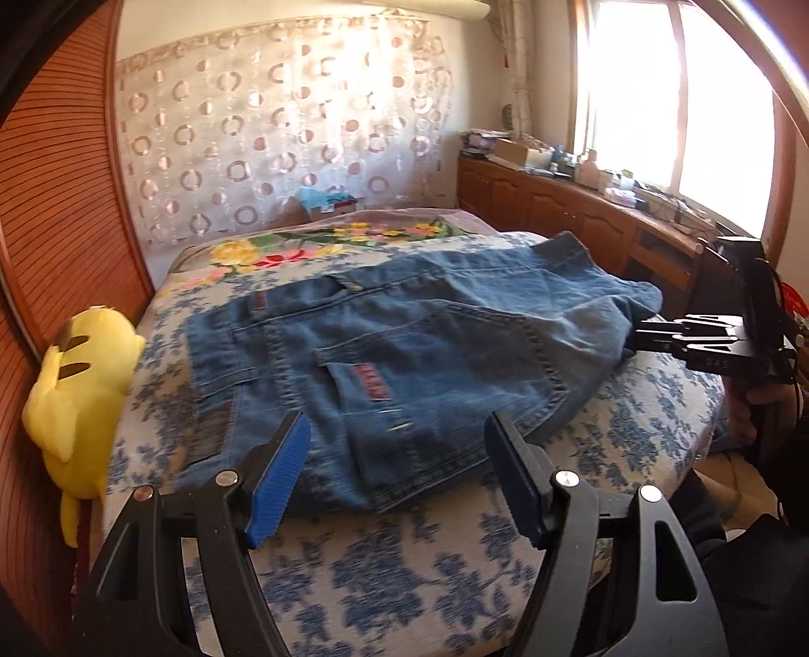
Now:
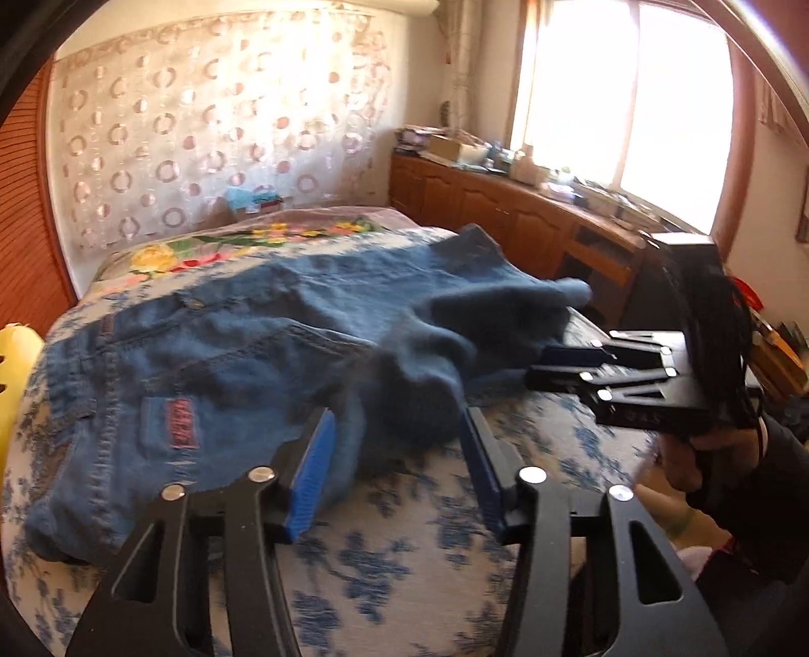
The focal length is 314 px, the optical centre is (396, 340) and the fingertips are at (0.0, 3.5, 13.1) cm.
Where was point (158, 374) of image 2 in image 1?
[329, 345]
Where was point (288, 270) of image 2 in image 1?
[431, 262]
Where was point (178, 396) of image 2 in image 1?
[357, 363]
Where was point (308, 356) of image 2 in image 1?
[471, 330]
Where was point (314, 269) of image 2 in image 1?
[450, 263]
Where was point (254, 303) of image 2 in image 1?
[407, 288]
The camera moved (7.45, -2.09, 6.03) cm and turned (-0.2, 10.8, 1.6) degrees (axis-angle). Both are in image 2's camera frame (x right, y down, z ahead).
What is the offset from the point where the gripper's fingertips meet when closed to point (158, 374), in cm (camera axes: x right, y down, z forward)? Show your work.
Match in image 1: (329, 345)
Lens distortion: too large to triangulate
Estimated depth ≈ 18.5 cm
Right of the camera ≈ -18.0 cm
Down from the camera ≈ 2.6 cm
Offset = (right, down, depth) - fingertips = (-18.0, 2.6, 18.5) - (0.0, 3.5, 13.1) = (-18.0, -0.9, 5.4) cm
Would closing now pinch that exact spot? no
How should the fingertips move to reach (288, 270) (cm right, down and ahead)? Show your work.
Match in image 1: (431, 262)
Lens distortion: too large to triangulate
Estimated depth ≈ 28.5 cm
Right of the camera ≈ -10.4 cm
Down from the camera ≈ -6.8 cm
Offset = (right, down, depth) - fingertips = (-10.4, -6.8, 28.5) - (0.0, 3.5, 13.1) = (-10.4, -10.3, 15.4) cm
Would closing now pinch that exact spot? no
